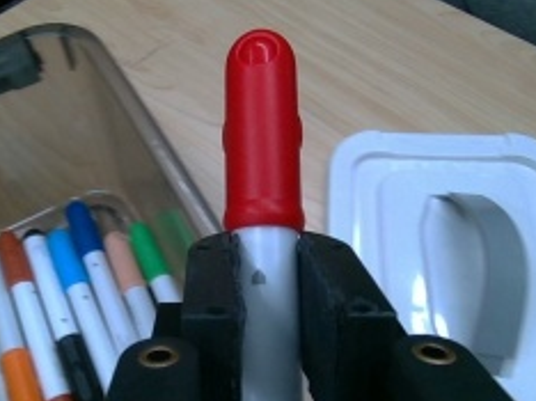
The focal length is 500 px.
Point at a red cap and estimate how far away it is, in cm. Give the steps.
Location: (264, 129)
Opposite edges: (222, 131), (300, 129)
Apparent span = √((300 − 222)² + (131 − 129)²) = 78 px
Real span ≈ 1.9 cm
Depth = focal length × real span / apparent span = 500 × 1.9 / 78 = 12.2 cm
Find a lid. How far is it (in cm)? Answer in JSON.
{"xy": [482, 296], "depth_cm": 27.3}
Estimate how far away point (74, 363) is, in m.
0.286
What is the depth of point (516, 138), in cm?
36.2
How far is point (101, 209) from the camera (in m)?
0.363
